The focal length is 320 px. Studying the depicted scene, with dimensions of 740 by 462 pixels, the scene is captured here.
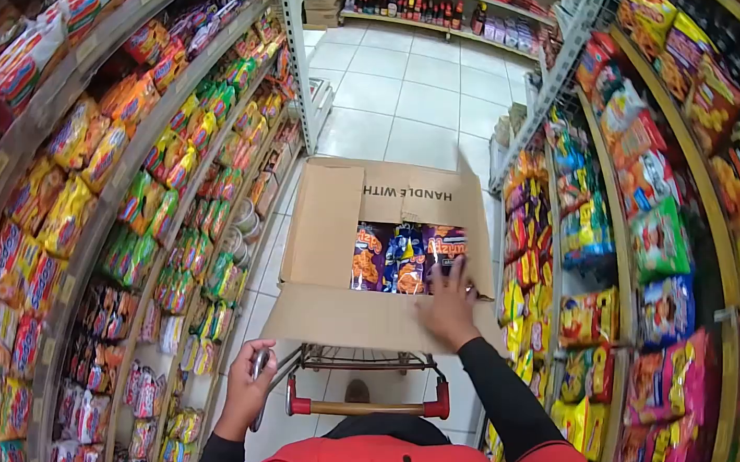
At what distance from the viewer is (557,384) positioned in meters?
0.746

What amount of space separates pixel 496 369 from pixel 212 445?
16.02 inches

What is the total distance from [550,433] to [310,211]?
0.639m

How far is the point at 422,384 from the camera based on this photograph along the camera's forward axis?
1.209 m

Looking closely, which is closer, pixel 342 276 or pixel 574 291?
pixel 342 276

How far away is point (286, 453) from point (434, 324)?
12.44 inches

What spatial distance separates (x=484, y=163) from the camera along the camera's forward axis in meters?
1.853

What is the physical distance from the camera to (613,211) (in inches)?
26.54

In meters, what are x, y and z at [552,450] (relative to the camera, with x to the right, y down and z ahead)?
(0.212, 0.241, 0.254)

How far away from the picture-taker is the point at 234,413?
329 millimetres

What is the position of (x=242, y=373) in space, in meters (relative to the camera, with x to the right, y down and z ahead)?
(-0.168, 0.187, 0.369)

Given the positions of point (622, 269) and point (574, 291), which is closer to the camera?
point (622, 269)

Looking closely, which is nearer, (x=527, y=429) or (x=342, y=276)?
(x=527, y=429)

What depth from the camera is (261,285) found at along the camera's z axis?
138.3cm

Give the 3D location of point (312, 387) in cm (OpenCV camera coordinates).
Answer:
(-23.6, 65.0, 120.7)

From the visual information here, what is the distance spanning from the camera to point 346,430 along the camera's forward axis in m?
0.444

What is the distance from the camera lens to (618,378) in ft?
1.589

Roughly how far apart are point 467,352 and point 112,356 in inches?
30.08

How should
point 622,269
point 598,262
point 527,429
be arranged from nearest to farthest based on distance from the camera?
point 527,429 → point 622,269 → point 598,262

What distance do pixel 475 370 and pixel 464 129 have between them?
182.7 centimetres

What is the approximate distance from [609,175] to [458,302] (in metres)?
0.656

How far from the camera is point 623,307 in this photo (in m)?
0.554

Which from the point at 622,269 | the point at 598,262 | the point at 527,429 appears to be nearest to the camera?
the point at 527,429
